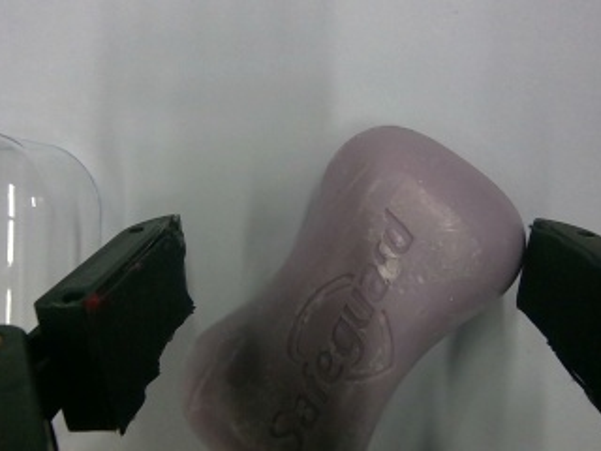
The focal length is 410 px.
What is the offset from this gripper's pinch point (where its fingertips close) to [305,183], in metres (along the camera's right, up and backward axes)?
(-0.013, 0.019, -0.008)

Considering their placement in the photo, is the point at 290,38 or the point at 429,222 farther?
the point at 290,38

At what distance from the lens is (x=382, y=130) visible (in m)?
0.095

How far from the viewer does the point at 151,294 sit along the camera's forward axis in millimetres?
81

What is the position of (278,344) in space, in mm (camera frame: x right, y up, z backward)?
(-5, -26, -89)

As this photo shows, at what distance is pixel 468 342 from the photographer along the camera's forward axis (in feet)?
0.371

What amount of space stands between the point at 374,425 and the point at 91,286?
0.067m

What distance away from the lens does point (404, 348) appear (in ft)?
0.285

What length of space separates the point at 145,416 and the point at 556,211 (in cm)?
13.6

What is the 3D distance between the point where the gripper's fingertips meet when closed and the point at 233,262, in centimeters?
3.6

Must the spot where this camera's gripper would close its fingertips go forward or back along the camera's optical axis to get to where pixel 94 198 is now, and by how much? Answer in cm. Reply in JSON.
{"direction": "forward", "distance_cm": 1.8}

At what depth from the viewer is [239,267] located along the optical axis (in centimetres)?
12.3

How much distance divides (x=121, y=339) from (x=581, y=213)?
116 mm

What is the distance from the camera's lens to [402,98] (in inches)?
4.53

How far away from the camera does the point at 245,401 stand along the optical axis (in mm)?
90

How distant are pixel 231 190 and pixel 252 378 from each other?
2.21 inches

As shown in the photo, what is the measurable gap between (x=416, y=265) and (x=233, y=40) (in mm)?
87

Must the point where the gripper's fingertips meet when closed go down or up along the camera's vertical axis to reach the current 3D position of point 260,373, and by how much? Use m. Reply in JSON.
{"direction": "down", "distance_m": 0.026}

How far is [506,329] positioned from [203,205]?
0.095 meters

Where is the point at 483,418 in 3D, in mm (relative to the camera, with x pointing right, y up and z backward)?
(52, -55, -113)

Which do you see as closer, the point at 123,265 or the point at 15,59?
the point at 123,265

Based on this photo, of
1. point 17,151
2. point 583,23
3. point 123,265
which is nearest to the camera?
point 123,265

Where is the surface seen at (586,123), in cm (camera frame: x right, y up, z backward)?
(7.8, 2.8, -10.7)

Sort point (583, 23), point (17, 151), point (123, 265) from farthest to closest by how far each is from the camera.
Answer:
point (17, 151) > point (583, 23) > point (123, 265)

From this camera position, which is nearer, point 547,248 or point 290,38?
point 547,248

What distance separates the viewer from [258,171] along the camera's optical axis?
0.400 ft

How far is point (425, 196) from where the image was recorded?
0.276 feet
